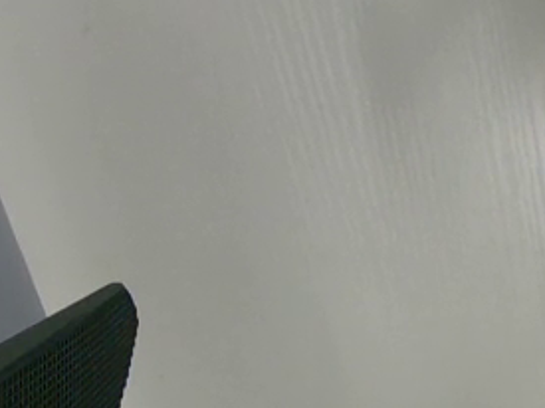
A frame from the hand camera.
Prompt: Answer this for the image: pixel (312,102) closer to the camera than pixel (280,407)? Answer yes or no.
Response: Yes.

Prompt: Estimate how far from the lens pixel (514,4) is. Spell it out.
Response: Twenty-two centimetres.

Prompt: Distance, pixel (484,268) to pixel (514,4)? Spell it out.
Response: Nine centimetres.

Prompt: What's the camera's distance to pixel (486,22)? Spell it out.
Response: Twenty-three centimetres.

Prompt: How much distance separates the camera from pixel (109,155)? Spell it out.
Response: Thirty-one centimetres.

Prompt: Need depth of pixel (486,159) from the camera. Spell it out.
Response: Twenty-five centimetres.

Prompt: depth from camera for pixel (484,268)
Spell it out.
Response: Twenty-six centimetres.

